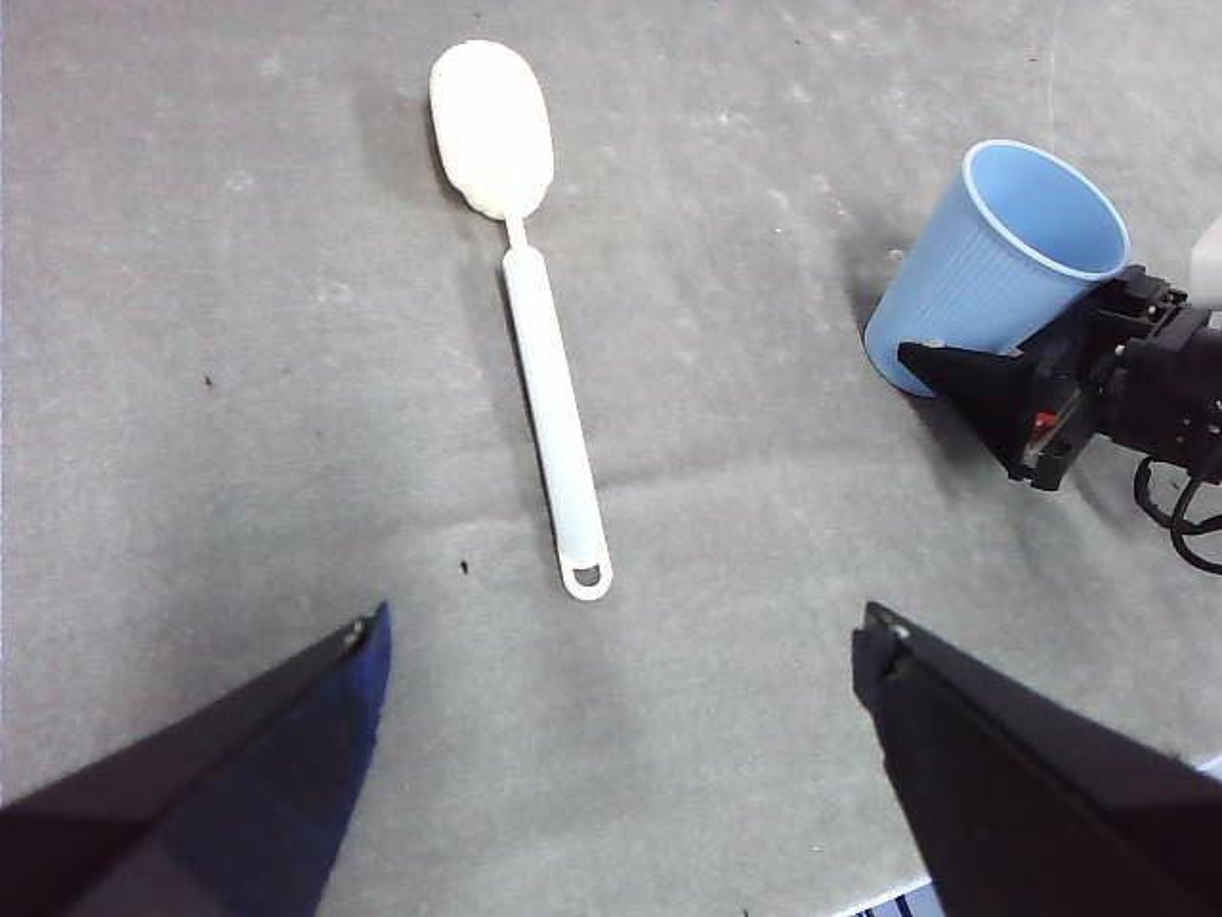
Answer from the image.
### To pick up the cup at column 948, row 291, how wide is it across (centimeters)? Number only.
7.0

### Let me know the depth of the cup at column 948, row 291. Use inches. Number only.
15.8

